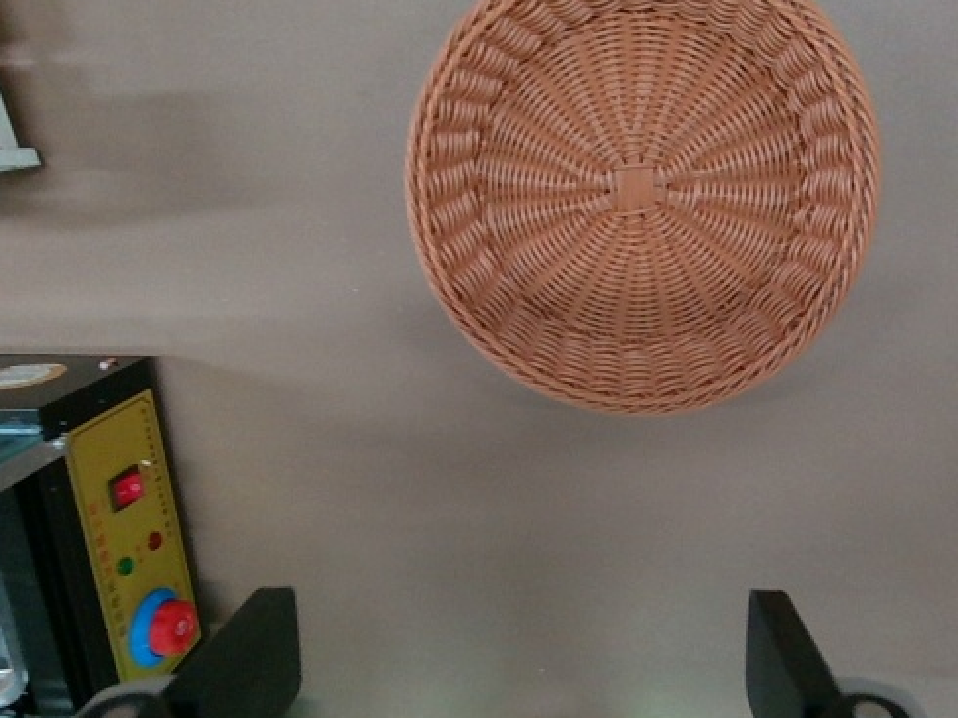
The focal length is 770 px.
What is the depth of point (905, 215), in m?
0.514
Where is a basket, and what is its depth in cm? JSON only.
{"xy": [644, 160], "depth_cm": 50.6}
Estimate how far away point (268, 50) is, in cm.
51.9
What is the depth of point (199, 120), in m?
0.538
